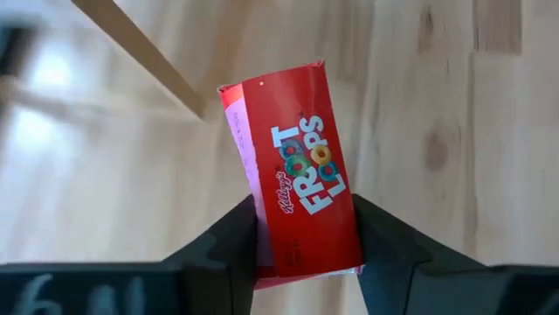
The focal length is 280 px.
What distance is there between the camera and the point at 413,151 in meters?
0.244

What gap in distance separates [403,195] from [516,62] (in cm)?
15.8

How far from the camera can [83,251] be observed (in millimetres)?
266

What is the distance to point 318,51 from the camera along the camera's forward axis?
0.914ft

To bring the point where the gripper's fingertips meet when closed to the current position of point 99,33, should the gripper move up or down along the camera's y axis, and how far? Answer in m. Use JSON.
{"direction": "up", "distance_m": 0.090}

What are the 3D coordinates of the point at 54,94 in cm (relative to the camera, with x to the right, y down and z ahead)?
(-25.2, -7.2, 31.1)

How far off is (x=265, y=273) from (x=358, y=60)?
0.781 ft

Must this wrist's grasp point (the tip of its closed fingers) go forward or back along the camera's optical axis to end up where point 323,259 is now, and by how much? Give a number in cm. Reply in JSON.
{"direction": "back", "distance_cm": 2.5}

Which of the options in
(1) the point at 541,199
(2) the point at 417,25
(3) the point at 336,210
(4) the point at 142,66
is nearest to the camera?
(3) the point at 336,210

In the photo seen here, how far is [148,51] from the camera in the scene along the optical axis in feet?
0.617

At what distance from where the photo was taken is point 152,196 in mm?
268

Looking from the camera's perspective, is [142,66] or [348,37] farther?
[348,37]

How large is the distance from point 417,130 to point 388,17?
4.65 inches

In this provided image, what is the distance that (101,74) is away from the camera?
30.8 centimetres

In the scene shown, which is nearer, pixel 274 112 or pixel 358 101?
pixel 274 112

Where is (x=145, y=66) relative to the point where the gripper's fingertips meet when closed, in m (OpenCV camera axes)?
(-0.102, -0.082, 0.081)

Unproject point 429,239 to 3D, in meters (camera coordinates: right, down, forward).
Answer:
(0.037, 0.020, 0.071)

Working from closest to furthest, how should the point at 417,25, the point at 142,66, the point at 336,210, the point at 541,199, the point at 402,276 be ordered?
1. the point at 402,276
2. the point at 336,210
3. the point at 142,66
4. the point at 541,199
5. the point at 417,25

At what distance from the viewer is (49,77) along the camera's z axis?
0.317m

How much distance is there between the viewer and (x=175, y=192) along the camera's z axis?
0.266m

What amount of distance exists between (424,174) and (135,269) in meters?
0.247

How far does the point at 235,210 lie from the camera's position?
88mm

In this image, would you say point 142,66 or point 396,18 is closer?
point 142,66

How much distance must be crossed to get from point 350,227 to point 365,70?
217mm

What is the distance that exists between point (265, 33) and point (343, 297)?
0.845ft

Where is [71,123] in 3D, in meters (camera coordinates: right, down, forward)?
(-0.225, -0.039, 0.300)

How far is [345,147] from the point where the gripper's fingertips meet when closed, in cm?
15.4
